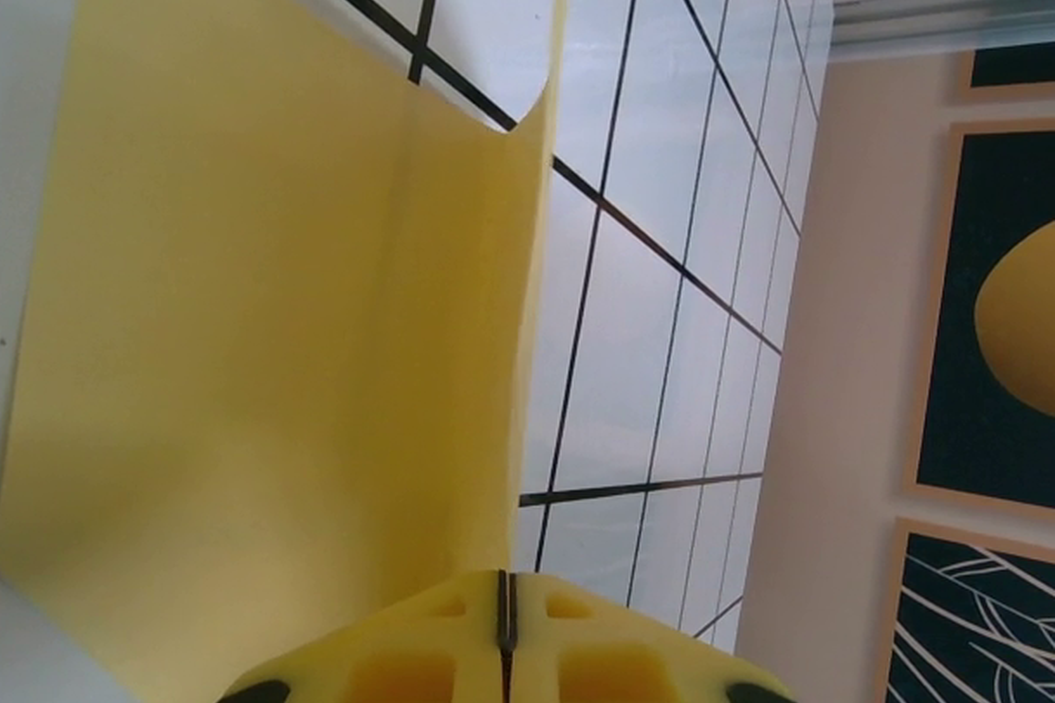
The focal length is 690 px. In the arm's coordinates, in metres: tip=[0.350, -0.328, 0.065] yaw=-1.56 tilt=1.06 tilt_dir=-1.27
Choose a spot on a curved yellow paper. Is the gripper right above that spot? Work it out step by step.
Curved yellow paper: pixel (267, 409)
Where the gripper would land: (247, 520)
Error right in the picture ≈ 0.005 m
Error up in the picture ≈ 0.019 m
Picture right, in the arm's axes = (cos(yaw), sin(yaw)) = (cos(-1.56), sin(-1.56)) = (0.011, -1.000)
Picture up, in the arm's axes = (-sin(yaw), cos(yaw)) = (1.000, 0.011)
Move = error right × picture right + error up × picture up = 0.005 × (0.011, -1.000) + 0.019 × (1.000, 0.011) = (0.019, -0.005) m
New position = tip + move = (0.350, -0.328) + (0.019, -0.005) = (0.369, -0.333) m
Length of the move = √(0.019² + (-0.005)²) = 0.01965 m
Lined up (within 0.02 m)? 0.01965 < 0.02, so yes
